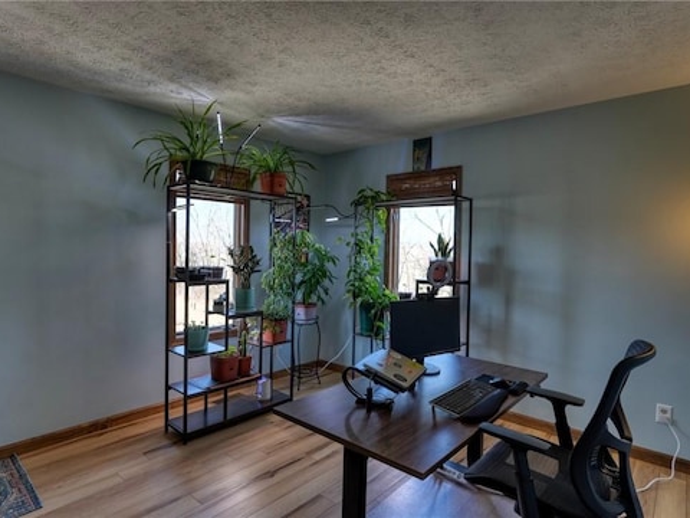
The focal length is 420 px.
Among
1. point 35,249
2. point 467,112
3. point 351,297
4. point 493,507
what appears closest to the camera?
point 493,507

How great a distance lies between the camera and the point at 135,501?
2212 millimetres

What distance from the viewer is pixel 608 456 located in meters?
1.76

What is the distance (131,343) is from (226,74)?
2110 mm

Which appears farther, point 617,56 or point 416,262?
point 416,262

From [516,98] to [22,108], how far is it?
3281 mm

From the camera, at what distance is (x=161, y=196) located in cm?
330

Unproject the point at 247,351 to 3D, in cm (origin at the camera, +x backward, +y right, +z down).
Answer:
(-392, -93, 88)

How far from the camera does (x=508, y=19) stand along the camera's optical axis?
6.36 feet

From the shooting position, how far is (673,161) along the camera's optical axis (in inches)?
107

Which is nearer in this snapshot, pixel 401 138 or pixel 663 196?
pixel 663 196

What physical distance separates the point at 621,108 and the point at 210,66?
2722 mm

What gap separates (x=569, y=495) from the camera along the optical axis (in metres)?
1.57

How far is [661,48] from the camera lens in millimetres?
2203

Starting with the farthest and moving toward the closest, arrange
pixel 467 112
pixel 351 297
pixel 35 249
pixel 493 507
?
pixel 351 297
pixel 467 112
pixel 35 249
pixel 493 507

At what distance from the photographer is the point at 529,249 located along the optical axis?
10.8ft

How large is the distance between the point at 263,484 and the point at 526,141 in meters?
3.07

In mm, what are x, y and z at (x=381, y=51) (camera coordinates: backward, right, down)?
(-2256, 194, -1122)

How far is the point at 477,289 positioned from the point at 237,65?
2514mm

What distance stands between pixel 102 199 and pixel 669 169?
3.85 m

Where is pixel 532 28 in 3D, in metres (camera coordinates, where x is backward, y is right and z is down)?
(-2.02, 0.89, -1.10)

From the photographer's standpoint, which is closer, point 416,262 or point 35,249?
point 35,249

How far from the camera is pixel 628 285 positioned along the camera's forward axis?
9.46ft
